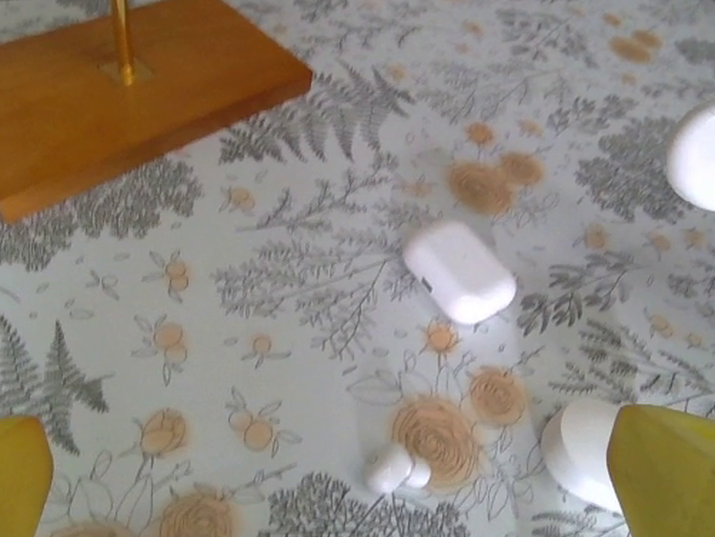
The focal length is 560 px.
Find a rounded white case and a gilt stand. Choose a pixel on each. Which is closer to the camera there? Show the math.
Rounded white case: at (577, 447), depth ≈ 22.9 cm
Gilt stand: at (120, 14), depth ≈ 31.2 cm
Compare the depths: 22.9 < 31.2
Closer to the camera: rounded white case
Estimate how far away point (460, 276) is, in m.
0.281
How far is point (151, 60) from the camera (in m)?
0.353
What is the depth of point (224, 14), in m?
0.400
